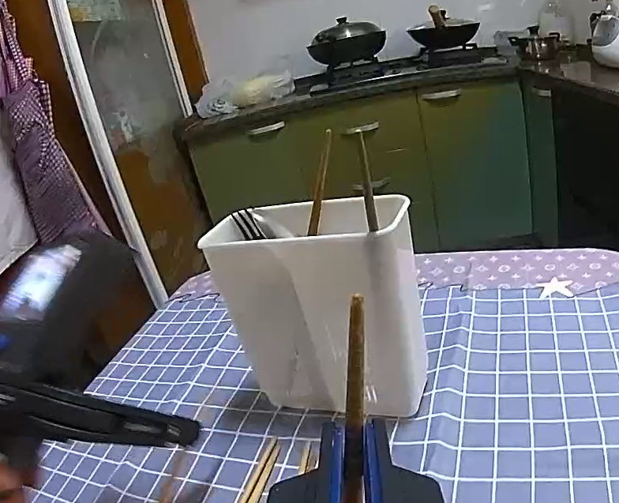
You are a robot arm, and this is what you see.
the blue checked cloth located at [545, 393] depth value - 33 centimeters
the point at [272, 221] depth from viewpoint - 38 centimeters
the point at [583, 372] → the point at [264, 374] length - 26 centimeters
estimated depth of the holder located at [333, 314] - 32 centimeters
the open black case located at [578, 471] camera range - Not in this picture
